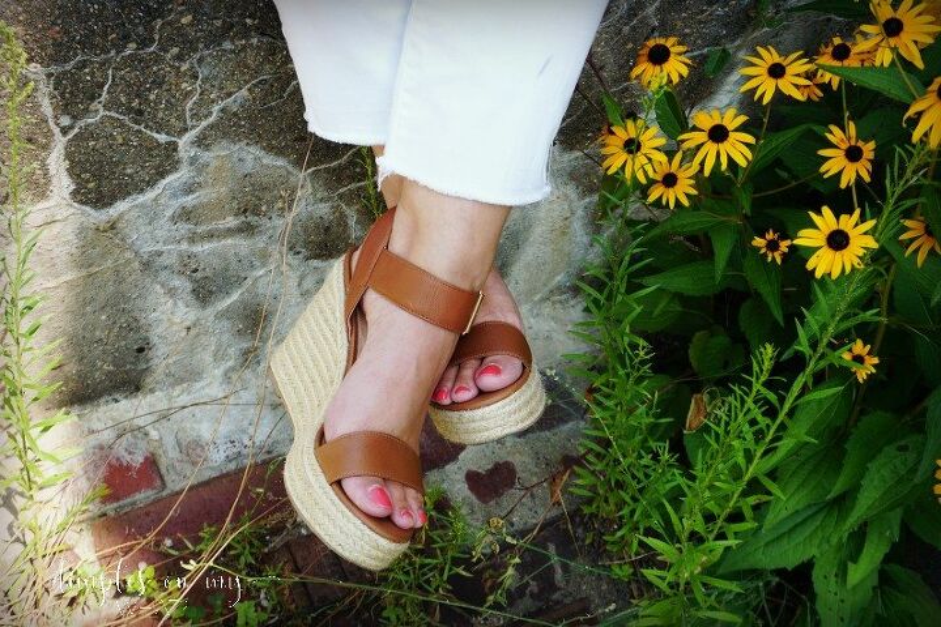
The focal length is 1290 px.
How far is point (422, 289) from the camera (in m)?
0.844
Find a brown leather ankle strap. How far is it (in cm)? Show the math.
Location: (408, 284)
Edges: (360, 254), (472, 321)
Size in the image = √((472 − 360)² + (321 − 254)²) = 131 px
Physical size ≈ 8.6 cm
Depth = focal length × physical size / size in the image = 1290 × 8.6 / 131 = 84.7 cm
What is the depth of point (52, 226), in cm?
89.1
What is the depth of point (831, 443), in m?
0.919
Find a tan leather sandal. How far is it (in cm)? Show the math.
Location: (323, 376)
Edges: (333, 549), (391, 209)
Size in the image = √((391 − 333)² + (549 − 209)²) = 345 px
Physical size ≈ 22.8 cm
Depth = focal length × physical size / size in the image = 1290 × 22.8 / 345 = 85.3 cm
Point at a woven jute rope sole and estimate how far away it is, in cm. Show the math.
Location: (305, 408)
Edges: (331, 269), (341, 557)
Size in the image = √((341 − 331)² + (557 − 269)²) = 288 px
Physical size ≈ 20.1 cm
Depth = focal length × physical size / size in the image = 1290 × 20.1 / 288 = 90.0 cm
